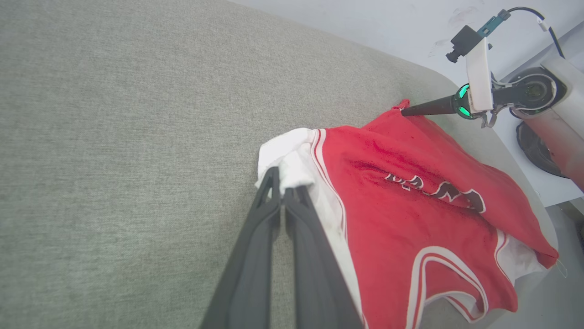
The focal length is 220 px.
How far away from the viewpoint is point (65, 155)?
145 millimetres

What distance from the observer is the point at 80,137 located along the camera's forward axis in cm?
15.3

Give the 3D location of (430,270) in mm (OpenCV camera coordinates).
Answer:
(130, 109, 205)

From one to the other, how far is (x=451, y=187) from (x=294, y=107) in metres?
0.209

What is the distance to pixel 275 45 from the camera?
0.313 meters

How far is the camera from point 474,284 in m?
0.217

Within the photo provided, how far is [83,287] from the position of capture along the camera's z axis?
121 millimetres

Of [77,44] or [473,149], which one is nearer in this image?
[77,44]

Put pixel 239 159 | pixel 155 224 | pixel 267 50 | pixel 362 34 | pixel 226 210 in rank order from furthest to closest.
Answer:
pixel 362 34
pixel 267 50
pixel 239 159
pixel 226 210
pixel 155 224

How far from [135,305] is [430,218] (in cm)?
26.9

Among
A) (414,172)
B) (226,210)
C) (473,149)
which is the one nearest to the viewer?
(226,210)

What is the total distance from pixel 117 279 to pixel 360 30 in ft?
2.463

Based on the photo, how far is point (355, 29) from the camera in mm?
646

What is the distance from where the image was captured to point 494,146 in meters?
0.458

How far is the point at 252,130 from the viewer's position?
21.5 centimetres

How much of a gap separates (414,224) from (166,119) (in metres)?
0.254

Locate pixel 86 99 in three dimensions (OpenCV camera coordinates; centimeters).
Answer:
(-16.0, -4.2, 16.8)

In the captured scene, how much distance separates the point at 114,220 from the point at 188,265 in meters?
0.056

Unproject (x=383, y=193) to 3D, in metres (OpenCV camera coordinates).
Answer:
(0.094, 0.040, 0.231)

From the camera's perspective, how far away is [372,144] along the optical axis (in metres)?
0.243

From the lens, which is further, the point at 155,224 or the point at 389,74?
the point at 389,74

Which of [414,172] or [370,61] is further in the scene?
[370,61]

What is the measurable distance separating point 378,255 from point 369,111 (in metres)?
0.194
